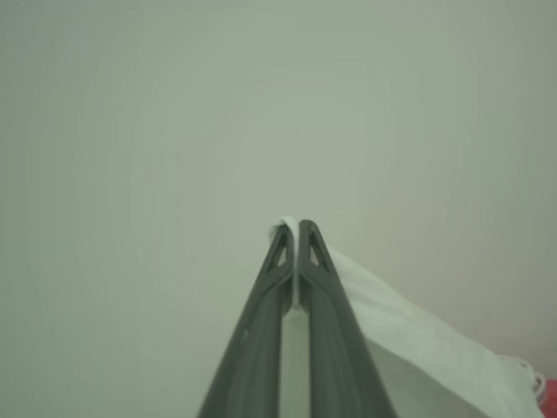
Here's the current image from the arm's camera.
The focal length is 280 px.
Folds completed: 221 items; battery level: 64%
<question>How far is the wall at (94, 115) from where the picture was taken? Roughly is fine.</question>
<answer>About 0.32 meters.</answer>
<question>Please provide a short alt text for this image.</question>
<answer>Grey gripper fingers pinching a piece of white fabric.</answer>
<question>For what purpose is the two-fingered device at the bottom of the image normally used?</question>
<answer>Grasping and holding objects.</answer>
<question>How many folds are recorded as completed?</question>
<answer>221 items.</answer>
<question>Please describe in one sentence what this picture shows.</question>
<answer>A dark grey gripper with its tips together appears to hold the edge of a white cloth against a plain, pale background, with a small patch of red at the lower right.</answer>
